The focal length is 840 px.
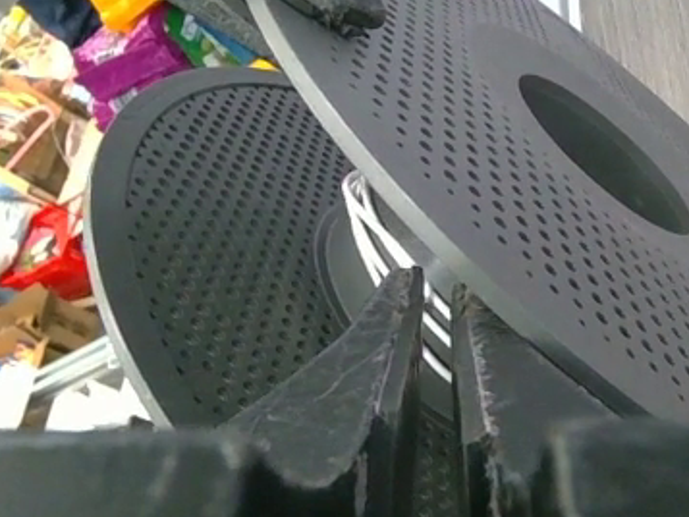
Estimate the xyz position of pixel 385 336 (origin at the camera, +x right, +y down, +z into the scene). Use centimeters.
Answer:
(0.6, 1.0, 10.9)

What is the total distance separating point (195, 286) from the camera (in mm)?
174

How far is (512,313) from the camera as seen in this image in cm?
11.3

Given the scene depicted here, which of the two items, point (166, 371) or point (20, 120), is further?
point (20, 120)

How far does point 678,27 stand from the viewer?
57.5cm

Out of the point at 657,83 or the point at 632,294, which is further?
the point at 657,83

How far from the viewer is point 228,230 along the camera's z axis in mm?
191

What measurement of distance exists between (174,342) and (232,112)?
79mm

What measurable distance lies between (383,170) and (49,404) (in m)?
1.040

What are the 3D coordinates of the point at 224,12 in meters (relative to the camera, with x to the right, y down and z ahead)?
(-0.020, -0.042, 0.142)

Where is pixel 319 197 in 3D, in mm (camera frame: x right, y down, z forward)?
(-6, -16, 213)

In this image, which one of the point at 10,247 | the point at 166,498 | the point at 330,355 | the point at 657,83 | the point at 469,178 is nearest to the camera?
the point at 166,498

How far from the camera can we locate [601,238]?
5.49 inches

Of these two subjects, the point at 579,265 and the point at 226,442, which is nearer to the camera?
the point at 226,442

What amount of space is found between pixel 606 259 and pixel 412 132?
4.0 centimetres

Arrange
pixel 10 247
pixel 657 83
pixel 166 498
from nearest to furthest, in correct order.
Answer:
pixel 166 498, pixel 657 83, pixel 10 247

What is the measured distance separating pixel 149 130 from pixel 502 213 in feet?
0.336

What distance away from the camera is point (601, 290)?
12.8 centimetres

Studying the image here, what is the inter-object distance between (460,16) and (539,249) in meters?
0.071

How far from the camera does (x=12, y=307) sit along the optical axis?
10.128 ft

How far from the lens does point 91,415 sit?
98.2 cm

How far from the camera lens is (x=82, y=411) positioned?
1.001 metres

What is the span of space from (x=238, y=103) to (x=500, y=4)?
0.074 metres
